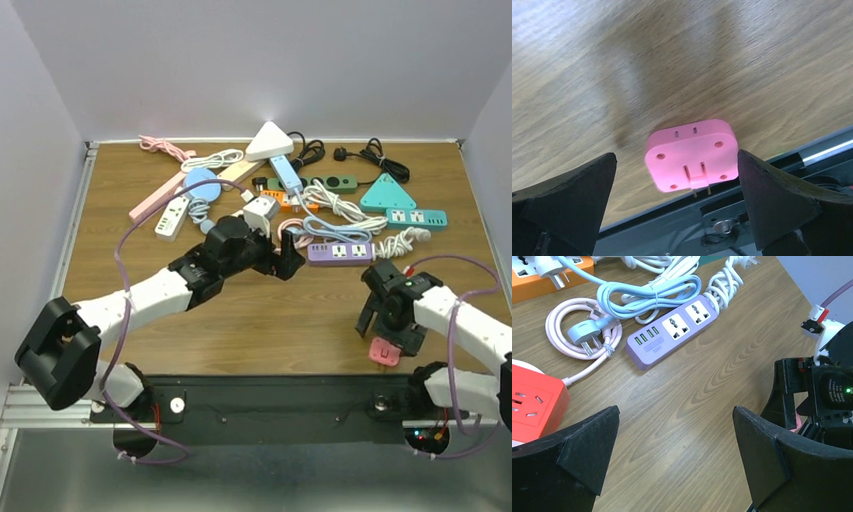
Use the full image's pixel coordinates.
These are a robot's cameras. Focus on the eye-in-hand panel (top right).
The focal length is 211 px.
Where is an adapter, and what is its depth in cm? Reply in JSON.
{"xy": [690, 154], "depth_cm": 14.2}
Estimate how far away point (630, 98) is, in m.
0.133
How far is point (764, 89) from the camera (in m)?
0.136
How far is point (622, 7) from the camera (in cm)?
10.2
